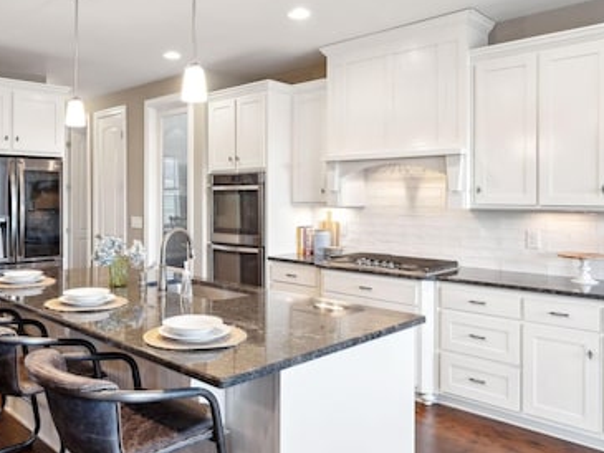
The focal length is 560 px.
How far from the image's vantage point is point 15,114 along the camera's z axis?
180 inches

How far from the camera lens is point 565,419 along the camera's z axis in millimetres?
3297

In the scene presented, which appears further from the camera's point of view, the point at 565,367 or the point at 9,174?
the point at 9,174

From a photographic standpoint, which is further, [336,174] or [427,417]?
[336,174]

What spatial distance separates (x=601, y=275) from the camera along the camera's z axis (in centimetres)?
367

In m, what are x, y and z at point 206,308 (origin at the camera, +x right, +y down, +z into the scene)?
(-0.43, 0.36, 2.46)

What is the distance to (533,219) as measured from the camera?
390cm

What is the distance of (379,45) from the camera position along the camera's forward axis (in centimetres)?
409

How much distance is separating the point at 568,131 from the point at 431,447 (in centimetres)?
201

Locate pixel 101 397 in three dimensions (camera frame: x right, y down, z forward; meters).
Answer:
(-0.57, 0.49, 1.54)

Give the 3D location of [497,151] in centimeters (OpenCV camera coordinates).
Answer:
(125, -49, 377)

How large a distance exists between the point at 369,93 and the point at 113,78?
2.81 meters

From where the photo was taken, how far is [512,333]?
3450mm

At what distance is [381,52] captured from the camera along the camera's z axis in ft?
13.4

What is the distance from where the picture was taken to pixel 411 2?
11.5ft

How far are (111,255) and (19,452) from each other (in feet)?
3.89

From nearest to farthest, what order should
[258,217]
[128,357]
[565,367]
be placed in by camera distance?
[128,357] < [565,367] < [258,217]

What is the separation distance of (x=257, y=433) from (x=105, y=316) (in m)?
0.83

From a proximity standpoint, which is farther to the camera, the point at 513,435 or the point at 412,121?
the point at 412,121

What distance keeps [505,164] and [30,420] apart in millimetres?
3333

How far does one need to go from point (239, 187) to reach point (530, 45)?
8.05 ft

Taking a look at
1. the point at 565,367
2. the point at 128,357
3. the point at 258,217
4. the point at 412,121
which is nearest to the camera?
the point at 128,357

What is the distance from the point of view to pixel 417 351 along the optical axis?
149 inches
